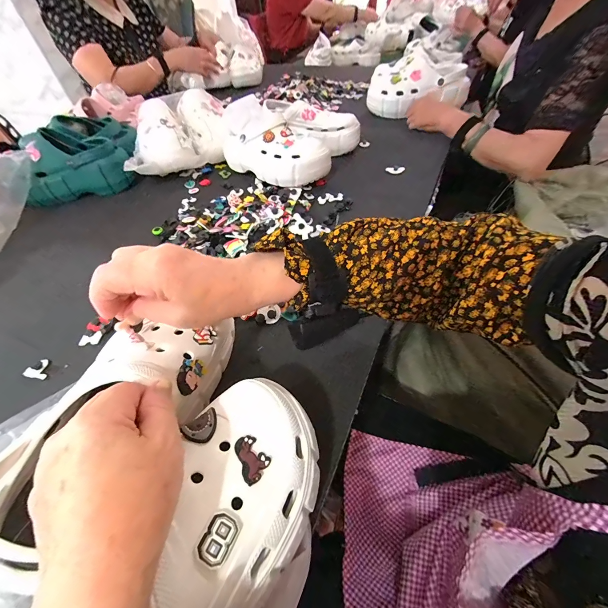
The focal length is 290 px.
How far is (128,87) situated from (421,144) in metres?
1.01

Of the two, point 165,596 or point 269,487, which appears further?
point 269,487

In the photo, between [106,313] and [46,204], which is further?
[46,204]

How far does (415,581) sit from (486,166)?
81.8 cm

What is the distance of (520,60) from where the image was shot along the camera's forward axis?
0.72m

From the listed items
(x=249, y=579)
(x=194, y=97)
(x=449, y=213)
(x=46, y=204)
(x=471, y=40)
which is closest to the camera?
(x=249, y=579)

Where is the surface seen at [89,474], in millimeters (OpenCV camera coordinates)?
(-98, 78, 133)

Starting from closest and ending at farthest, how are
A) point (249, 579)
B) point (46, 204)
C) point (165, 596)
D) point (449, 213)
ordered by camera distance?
1. point (165, 596)
2. point (249, 579)
3. point (46, 204)
4. point (449, 213)

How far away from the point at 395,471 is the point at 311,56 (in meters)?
2.14

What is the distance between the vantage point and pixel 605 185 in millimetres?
631

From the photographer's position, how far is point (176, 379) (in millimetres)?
228

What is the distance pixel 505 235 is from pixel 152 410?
0.29 m

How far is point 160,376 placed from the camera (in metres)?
0.21

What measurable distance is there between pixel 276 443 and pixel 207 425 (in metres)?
0.05

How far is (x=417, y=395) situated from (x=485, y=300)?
0.60m

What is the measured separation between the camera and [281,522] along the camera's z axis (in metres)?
0.19

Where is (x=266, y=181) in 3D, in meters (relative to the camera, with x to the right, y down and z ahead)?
(-0.079, -0.257, 0.604)

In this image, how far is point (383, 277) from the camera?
0.882ft

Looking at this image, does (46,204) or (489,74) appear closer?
(46,204)

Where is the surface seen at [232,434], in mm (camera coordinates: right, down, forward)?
(-52, 94, 208)

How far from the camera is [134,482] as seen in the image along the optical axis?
5.32 inches

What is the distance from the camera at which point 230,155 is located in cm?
64.1

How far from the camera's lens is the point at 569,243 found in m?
0.21
